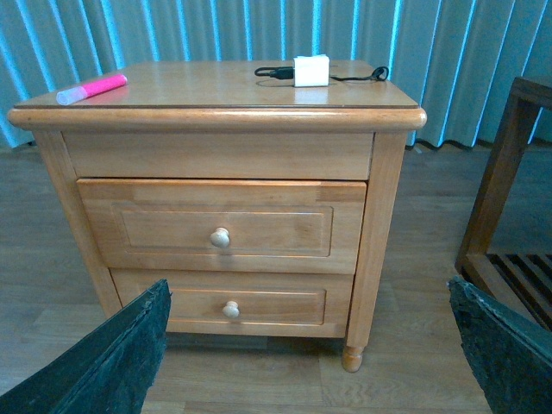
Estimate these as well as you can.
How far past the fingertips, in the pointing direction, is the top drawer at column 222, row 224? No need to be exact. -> Still 31 cm.
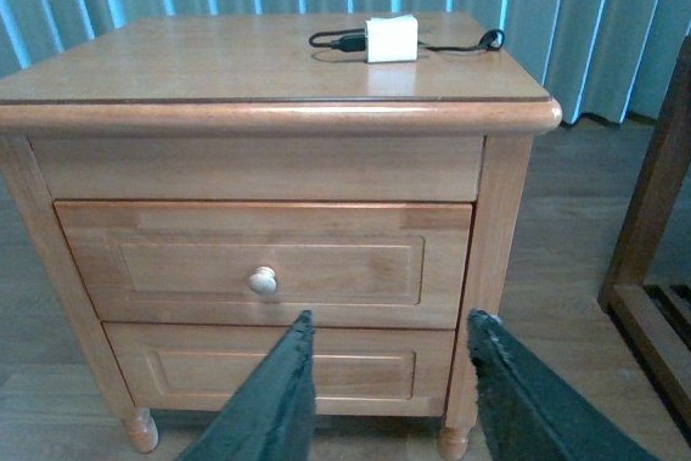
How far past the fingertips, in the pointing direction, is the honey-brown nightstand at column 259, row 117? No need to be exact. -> Still 27 cm.
